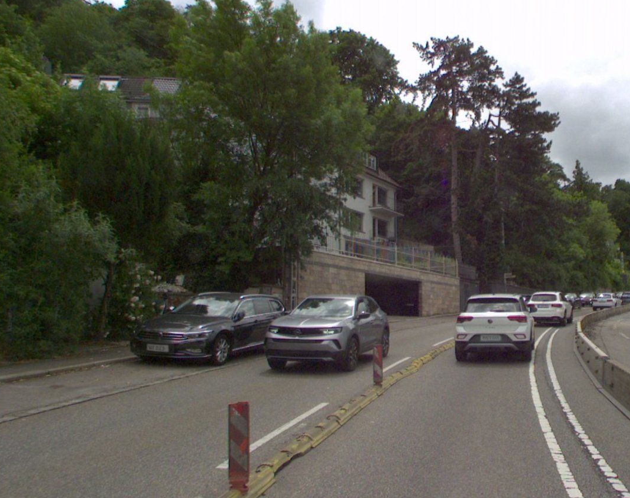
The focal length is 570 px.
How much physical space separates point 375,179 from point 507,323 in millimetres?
40348

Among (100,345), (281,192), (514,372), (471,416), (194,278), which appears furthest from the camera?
(194,278)

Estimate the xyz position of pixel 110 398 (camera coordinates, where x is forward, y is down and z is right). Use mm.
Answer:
(8961, 2149, -2792)

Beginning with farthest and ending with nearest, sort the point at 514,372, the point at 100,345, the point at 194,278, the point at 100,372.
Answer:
the point at 194,278
the point at 100,345
the point at 100,372
the point at 514,372

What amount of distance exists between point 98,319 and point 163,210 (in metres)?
3.06

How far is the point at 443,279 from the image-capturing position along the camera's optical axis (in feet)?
121

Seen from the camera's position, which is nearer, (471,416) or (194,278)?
(471,416)

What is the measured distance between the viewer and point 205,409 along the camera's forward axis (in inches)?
310

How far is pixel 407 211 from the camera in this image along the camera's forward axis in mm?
60961

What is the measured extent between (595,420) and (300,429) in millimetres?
3489

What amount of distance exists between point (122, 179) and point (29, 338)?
3.82m

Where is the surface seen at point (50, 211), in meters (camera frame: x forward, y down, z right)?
(12.12, -0.63, -4.67)

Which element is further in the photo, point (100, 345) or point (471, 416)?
point (100, 345)

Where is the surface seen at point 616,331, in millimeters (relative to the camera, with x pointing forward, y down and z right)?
(20419, 3175, 11913)

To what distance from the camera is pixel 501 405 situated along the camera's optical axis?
743 cm

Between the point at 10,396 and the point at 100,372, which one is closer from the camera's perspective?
the point at 10,396

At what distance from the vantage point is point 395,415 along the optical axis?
23.2 ft

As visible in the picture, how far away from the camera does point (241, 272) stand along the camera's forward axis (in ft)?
76.2

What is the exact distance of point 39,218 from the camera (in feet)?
39.9

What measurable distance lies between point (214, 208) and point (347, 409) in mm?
14818

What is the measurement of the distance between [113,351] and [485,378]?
8.57 metres

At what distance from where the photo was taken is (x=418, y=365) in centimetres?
1177

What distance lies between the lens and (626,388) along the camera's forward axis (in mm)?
6716
